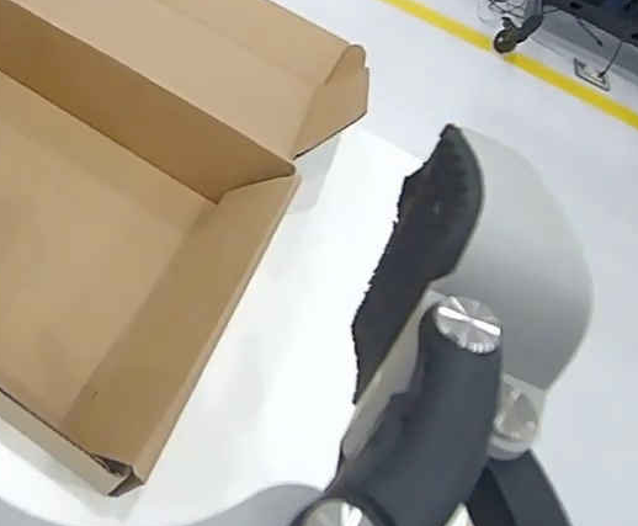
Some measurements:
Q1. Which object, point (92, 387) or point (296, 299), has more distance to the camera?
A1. point (296, 299)

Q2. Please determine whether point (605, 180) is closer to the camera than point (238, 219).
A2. nope

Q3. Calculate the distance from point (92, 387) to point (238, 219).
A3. roughly 138 mm

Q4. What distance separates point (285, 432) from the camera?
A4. roughly 396 mm

